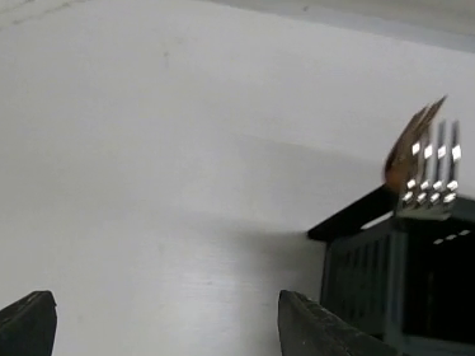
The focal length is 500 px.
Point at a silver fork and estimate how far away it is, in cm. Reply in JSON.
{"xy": [428, 195], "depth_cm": 26.7}
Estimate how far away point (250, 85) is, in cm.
44.2
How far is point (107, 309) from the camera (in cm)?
37.9
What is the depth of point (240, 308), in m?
0.396
